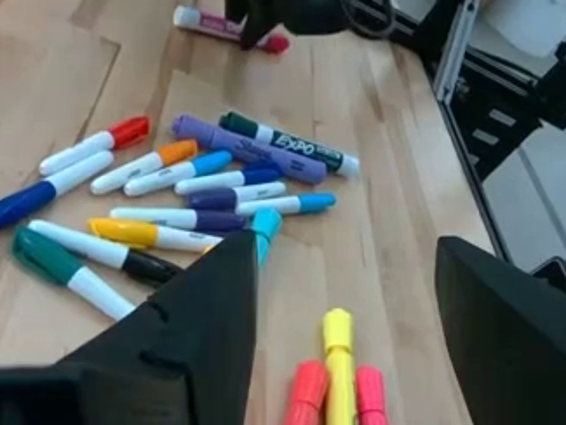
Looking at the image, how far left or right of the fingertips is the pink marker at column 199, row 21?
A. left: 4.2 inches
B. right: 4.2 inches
A. left: 4.2 inches
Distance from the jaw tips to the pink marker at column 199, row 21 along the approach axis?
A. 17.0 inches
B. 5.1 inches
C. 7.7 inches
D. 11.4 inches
A. 17.0 inches
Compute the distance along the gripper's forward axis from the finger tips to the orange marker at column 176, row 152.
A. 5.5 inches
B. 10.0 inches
B. 10.0 inches
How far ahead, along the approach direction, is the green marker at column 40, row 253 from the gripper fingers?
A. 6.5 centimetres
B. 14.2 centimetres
B. 14.2 centimetres
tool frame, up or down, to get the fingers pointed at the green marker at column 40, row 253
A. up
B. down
B. down
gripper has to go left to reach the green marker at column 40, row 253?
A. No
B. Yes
B. Yes
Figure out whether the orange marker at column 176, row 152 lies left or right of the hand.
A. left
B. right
A. left
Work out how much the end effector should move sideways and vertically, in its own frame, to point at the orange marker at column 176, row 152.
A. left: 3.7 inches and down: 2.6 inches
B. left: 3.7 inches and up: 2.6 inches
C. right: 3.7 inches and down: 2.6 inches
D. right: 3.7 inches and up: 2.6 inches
A. left: 3.7 inches and down: 2.6 inches
